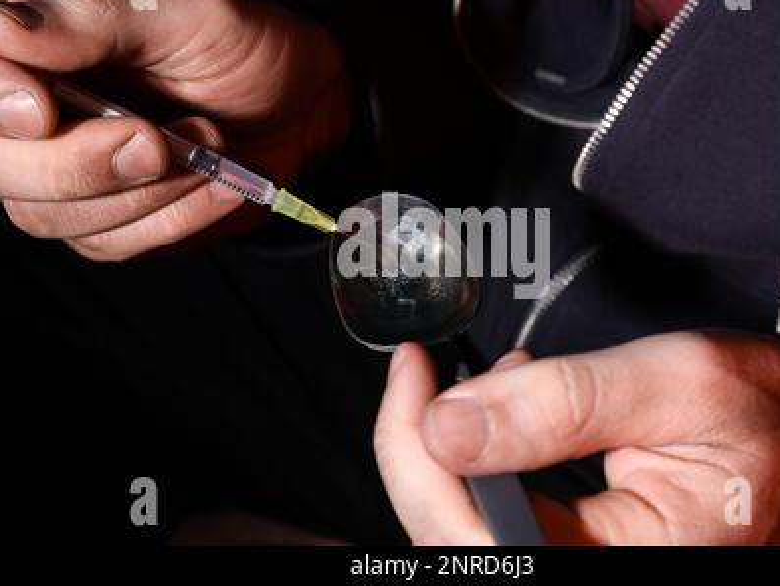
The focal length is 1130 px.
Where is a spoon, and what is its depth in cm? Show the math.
Pixel: (420, 311)
Opposite edges: (365, 200), (527, 545)
Size in the image = √((527 − 365)² + (545 − 200)²) = 381 px
Physical size ≈ 9.8 cm
Depth = focal length × physical size ÷ size in the image = 1130 × 9.8 ÷ 381 = 29.1 cm
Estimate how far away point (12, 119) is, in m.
0.266
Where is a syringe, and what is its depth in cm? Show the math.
Pixel: (204, 161)
Opposite edges: (52, 84), (335, 228)
Size in the image = √((335 − 52)² + (228 − 84)²) = 318 px
Physical size ≈ 8.2 cm
Depth = focal length × physical size ÷ size in the image = 1130 × 8.2 ÷ 318 = 29.1 cm
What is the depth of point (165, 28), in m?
0.290
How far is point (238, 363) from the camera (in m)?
0.397
